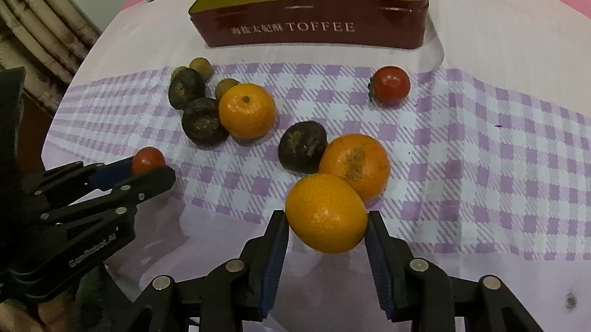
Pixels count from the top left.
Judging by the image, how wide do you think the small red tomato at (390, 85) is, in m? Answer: approximately 0.028 m
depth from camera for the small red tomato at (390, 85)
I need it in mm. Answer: approximately 164 mm
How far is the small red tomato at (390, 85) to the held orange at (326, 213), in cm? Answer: approximately 10.4 cm
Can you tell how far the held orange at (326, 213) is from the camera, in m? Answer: approximately 0.101 m
